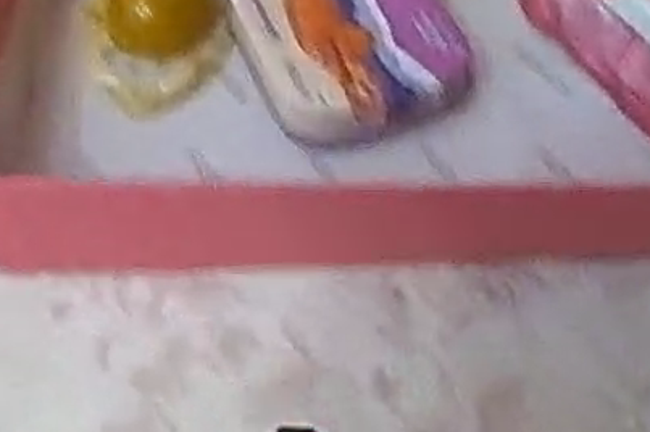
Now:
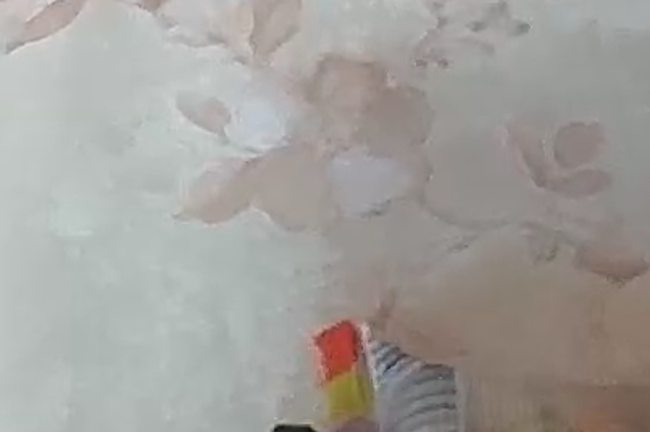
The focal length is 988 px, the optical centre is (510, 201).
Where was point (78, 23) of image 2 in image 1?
[315, 406]
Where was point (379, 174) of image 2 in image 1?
out of view
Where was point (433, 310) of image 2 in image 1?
out of view
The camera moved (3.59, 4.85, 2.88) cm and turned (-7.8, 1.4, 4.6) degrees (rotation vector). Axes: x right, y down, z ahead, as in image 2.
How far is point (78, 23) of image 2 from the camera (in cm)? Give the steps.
In image 1: (315, 406)
Lens distortion: too large to triangulate
Depth by eye ≈ 15.9 cm
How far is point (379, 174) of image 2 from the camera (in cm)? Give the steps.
In image 1: out of view, so can't triangulate
Depth by eye ≈ 15.1 cm
